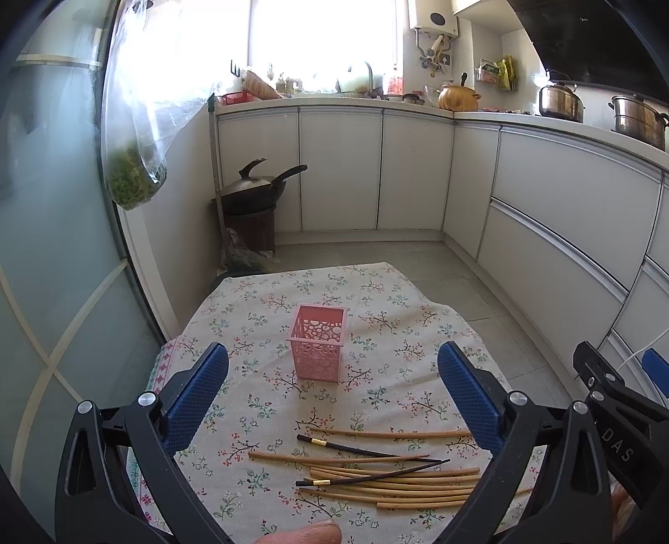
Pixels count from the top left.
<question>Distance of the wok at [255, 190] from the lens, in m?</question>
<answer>0.895 m</answer>
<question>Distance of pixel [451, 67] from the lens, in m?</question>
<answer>1.265 m</answer>
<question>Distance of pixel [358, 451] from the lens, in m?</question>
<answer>0.275 m</answer>
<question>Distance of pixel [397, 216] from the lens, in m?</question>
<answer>1.334 m</answer>
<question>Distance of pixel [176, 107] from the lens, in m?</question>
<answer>0.248 m</answer>
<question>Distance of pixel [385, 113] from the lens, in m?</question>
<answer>1.039 m</answer>
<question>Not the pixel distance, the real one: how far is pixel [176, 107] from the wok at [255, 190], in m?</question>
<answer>0.657 m</answer>
